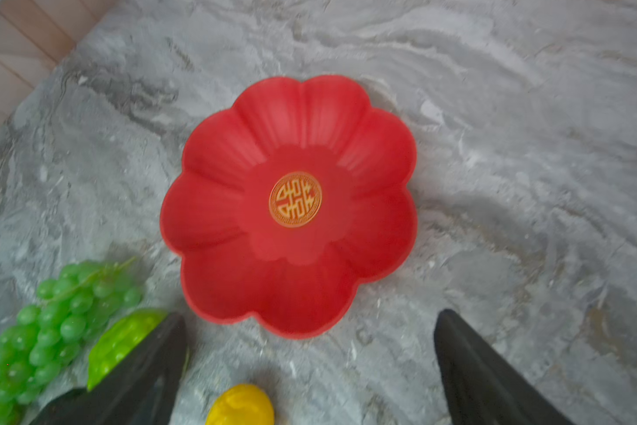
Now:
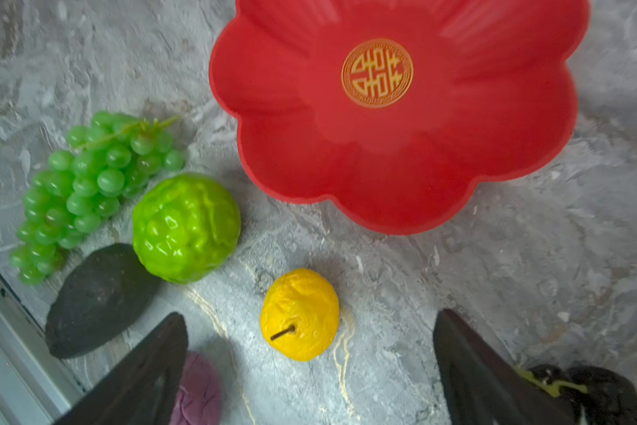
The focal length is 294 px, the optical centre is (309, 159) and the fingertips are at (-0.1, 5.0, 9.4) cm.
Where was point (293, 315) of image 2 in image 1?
out of view
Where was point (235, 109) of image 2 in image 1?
[179, 247]
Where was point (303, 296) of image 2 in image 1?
[235, 410]
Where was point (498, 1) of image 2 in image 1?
[366, 143]
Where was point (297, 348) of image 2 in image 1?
out of view
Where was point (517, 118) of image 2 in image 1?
[388, 226]
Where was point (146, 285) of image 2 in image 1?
out of view
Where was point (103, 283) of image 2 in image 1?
out of view
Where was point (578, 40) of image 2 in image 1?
[412, 168]
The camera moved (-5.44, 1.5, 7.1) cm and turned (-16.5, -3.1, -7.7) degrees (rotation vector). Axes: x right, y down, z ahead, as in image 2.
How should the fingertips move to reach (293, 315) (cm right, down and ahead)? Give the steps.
Match in image 1: out of view, so can't triangulate
Depth ~ 17.0 cm
Right of the camera ~ -0.9 cm
Down from the camera ~ 8.4 cm
From the fingertips = (right, down, depth) - fingertips = (-0.9, 8.4, 17.0) - (-0.1, 5.0, 9.4) = (-0.8, 3.4, 7.6) cm
Between the fingers? no
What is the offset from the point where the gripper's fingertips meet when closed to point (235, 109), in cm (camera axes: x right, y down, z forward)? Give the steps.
Match in image 1: (179, 247)
Lens distortion: small
With the camera's turn undone = (179, 247) rotated by (16.5, 3.1, 7.7) degrees = (197, 143)
Parallax in x = 197 - 235 = -38 px
Pixels from centre = 197 - 309 = -112 px
Depth = (focal length * move right - pixels from centre * move ahead) / parallax = (294 * (-5.44) - (-112) * 7.1) / (-38) = (-1599.36 - (-795.2)) / (-38) = -804.16 / (-38) = 21.2 cm
Right of the camera ~ -5.3 cm
Down from the camera ~ -3.4 cm
From the fingertips = (right, down, depth) - fingertips = (-5.3, -3.4, 21.2) - (-0.1, 5.0, 9.4) = (-5.2, -8.4, 11.8) cm
Between the fingers? no
